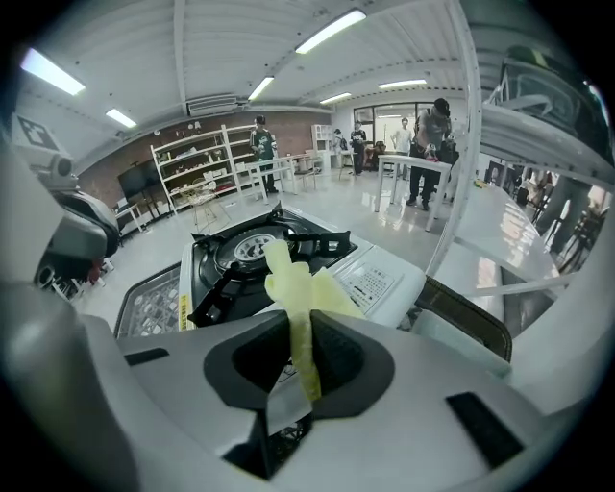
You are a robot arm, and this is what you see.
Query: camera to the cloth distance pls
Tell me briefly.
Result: 11 cm or so.
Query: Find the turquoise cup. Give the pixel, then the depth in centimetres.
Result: The camera can't see the turquoise cup from here.
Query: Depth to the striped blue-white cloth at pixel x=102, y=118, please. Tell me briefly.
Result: I don't see any striped blue-white cloth in this image.
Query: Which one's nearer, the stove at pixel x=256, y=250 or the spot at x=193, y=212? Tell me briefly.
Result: The stove at pixel x=256, y=250, it seems.
